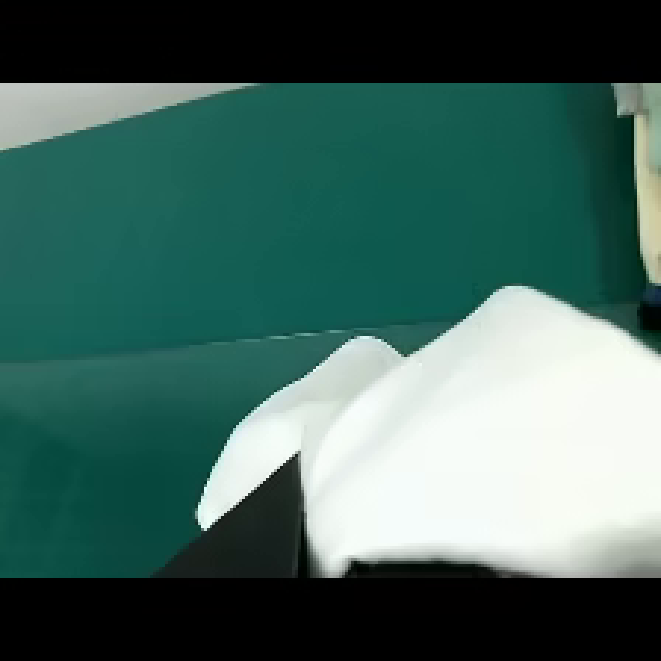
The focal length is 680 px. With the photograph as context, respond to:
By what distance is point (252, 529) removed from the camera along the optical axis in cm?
12.1
